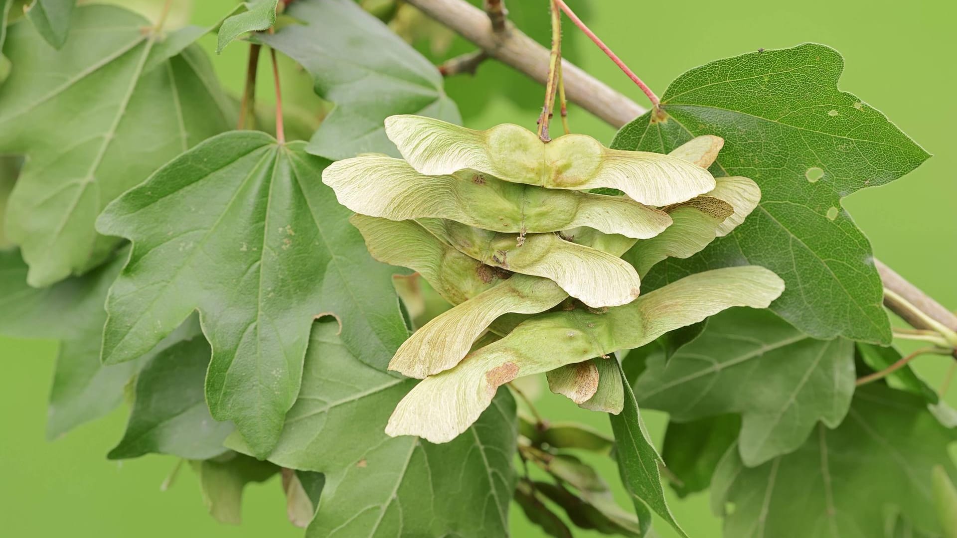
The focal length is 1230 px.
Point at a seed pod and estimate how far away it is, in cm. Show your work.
Pixel: (569, 346)
Opposite edges: (386, 427), (770, 272)
Size in the image = √((770 − 386)² + (427 − 272)²) = 414 px
Actual size ≈ 5.2 cm
Distance from the camera = focal length × actual size ÷ size in the image = 1230 × 5.2 ÷ 414 = 15.4 cm
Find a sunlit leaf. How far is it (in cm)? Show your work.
Pixel: (244, 272)
Opposite edges: (155, 174), (379, 366)
Size in the image = √((379 − 155)² + (366 − 174)²) = 295 px
Actual size ≈ 4.5 cm
Distance from the camera = focal length × actual size ÷ size in the image = 1230 × 4.5 ÷ 295 = 18.8 cm
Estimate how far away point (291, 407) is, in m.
0.185
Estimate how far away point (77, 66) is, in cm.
21.3
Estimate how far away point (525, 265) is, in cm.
15.5
